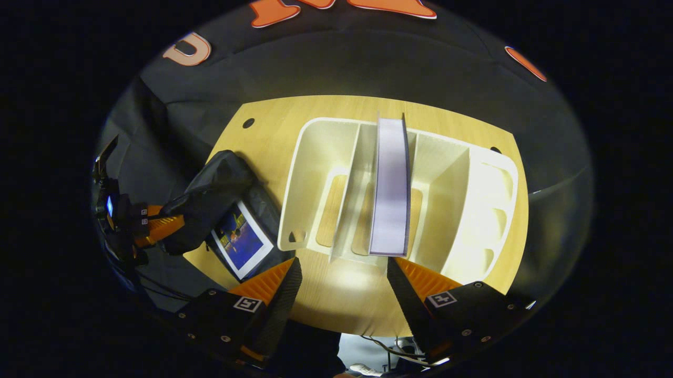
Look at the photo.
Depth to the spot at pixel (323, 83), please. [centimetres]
about 41.8 centimeters
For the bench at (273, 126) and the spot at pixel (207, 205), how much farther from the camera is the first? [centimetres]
about 24.8 centimeters
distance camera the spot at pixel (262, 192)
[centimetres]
about 40.1 centimeters
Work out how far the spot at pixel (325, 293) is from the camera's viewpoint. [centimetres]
about 33.0 centimeters
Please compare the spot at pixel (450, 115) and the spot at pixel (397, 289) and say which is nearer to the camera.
the spot at pixel (397, 289)
